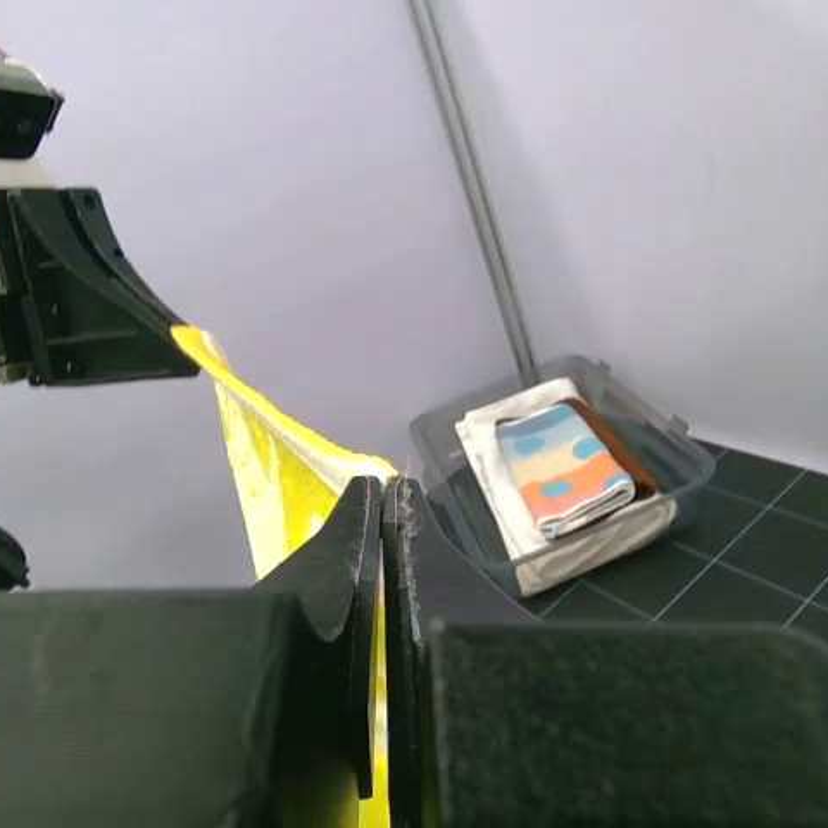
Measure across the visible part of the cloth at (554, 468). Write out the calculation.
Physical span: about 13.1 cm
Edge pixels: (517, 487), (604, 444)
Span in pixels = sqrt((604 - 517)^2 + (487 - 444)^2) = 97 px
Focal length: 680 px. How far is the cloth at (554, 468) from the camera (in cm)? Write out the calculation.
Distance = focal length * physical span / span in pixels = 680 * 13.1 / 97 = 91.8 cm
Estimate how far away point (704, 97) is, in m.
0.715
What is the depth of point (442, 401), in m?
1.136
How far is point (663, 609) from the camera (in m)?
0.726
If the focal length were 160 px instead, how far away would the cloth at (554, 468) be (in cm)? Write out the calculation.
Distance = focal length * physical span / span in pixels = 160 * 13.1 / 97 = 21.6 cm
